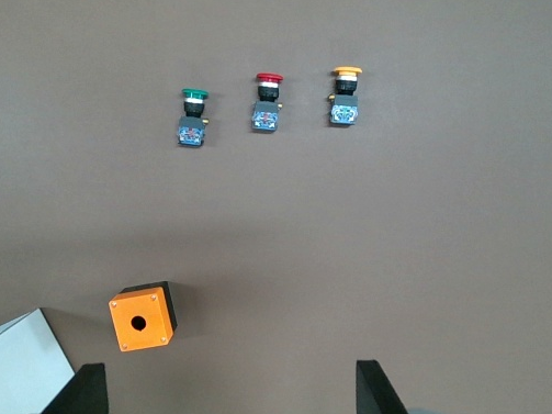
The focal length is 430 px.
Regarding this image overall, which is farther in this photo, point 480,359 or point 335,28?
point 480,359

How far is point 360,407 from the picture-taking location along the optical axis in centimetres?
14.4

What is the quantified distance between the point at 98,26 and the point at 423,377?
0.726m

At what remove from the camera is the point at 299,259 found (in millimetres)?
650

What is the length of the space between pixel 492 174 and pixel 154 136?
50.2 centimetres

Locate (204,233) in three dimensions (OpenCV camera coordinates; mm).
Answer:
(-109, 40, 643)

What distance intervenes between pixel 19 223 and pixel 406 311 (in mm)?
615

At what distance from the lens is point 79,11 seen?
600 millimetres

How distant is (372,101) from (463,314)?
35.6 centimetres

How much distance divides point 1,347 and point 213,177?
36.3 cm

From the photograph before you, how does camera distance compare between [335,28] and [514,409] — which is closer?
[335,28]

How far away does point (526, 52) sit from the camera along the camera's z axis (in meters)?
0.614

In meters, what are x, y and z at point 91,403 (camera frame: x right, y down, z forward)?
(-0.060, 0.064, 0.133)

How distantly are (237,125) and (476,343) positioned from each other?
0.500 m

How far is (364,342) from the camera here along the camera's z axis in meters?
0.668

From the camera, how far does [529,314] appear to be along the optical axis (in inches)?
26.17

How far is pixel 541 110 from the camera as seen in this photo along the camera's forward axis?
62.5 centimetres

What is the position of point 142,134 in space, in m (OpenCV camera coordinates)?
(-0.199, -0.107, 0.623)

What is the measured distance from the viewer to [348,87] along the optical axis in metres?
0.598

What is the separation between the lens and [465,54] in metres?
0.614

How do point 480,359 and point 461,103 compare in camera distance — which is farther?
point 480,359
